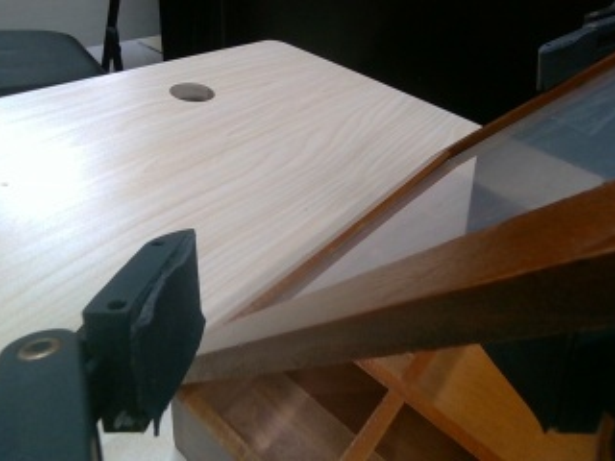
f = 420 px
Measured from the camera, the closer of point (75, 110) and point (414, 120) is point (75, 110).
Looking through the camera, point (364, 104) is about 52.6 cm away.
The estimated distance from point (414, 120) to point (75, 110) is 37.7 cm.
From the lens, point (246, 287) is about 26.9 cm away.
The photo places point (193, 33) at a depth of 137.8 cm.
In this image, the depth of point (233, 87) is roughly 49.3 cm.
